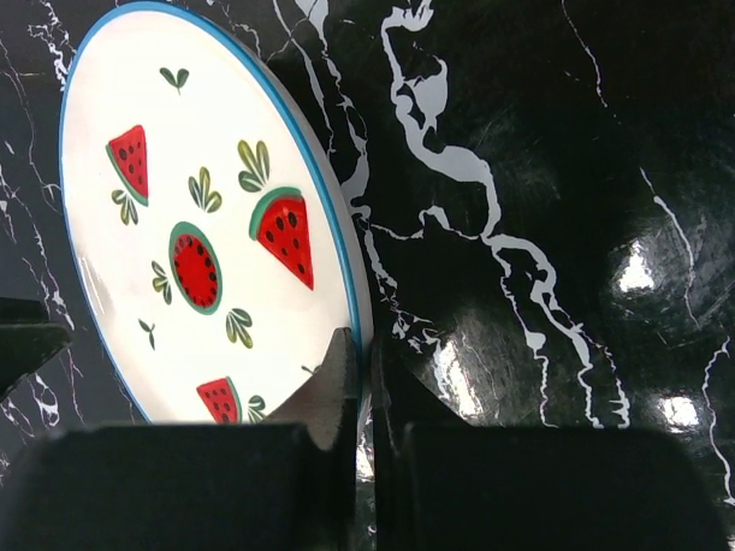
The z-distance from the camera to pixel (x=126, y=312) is 25.2 centimetres.
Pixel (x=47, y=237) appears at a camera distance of 28.8 centimetres.
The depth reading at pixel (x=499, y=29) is 15.7 centimetres.
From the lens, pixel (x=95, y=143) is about 21.8 centimetres away.
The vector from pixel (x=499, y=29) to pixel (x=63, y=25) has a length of 22.5 centimetres.
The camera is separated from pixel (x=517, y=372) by 17.8 centimetres.
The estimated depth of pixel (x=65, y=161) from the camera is 22.9 centimetres.
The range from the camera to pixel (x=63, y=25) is 24.4 centimetres.
